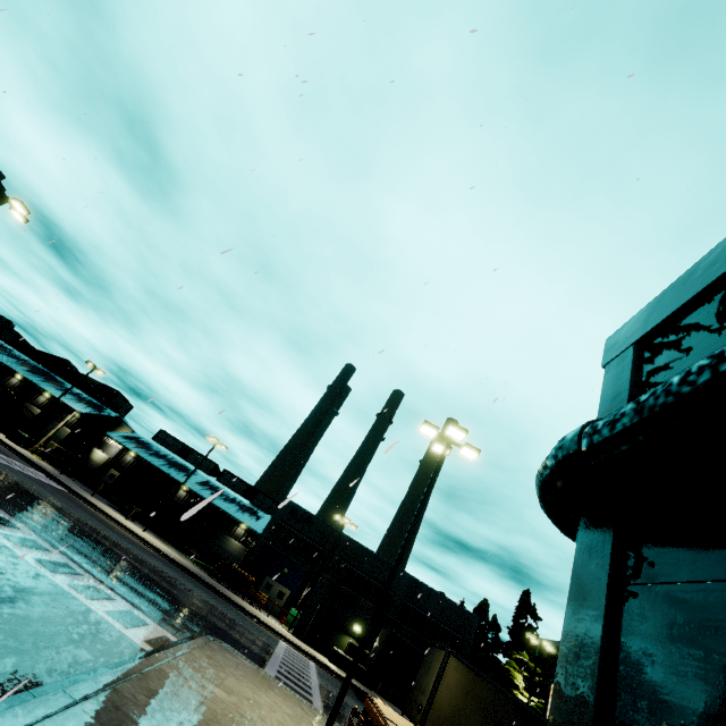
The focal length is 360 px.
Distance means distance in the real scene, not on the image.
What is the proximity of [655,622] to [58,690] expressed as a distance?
341 inches

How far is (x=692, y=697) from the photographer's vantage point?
12.2 ft

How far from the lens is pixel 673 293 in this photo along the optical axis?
24.2 feet

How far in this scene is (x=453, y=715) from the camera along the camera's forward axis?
13.7 meters

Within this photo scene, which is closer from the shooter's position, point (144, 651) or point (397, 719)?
point (397, 719)

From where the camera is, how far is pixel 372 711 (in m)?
8.74

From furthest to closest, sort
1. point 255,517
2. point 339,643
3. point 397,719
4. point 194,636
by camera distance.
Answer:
1. point 255,517
2. point 339,643
3. point 194,636
4. point 397,719

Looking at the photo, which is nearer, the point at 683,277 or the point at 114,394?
the point at 683,277

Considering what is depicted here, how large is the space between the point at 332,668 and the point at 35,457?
33021 millimetres

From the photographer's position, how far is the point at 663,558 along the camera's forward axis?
4.85 metres

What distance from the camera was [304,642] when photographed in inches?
1173

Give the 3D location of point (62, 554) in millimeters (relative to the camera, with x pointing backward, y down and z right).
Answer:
(-12711, 6693, -10506)

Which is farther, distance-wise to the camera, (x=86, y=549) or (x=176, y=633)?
(x=86, y=549)

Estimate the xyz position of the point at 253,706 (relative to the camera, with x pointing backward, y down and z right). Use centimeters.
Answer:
(-952, 900, -287)

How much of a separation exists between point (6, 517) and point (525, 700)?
39231 millimetres

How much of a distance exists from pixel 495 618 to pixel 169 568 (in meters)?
61.3

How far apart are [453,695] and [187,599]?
13425 millimetres

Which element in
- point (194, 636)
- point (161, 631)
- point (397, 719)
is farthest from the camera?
point (194, 636)

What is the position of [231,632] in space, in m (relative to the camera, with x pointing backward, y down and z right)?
(-18.00, 13.36, -6.50)

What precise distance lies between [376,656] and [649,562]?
25.8 meters

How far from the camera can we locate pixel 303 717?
1126 cm

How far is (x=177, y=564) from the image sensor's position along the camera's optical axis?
27.7 metres

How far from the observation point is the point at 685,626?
4129mm
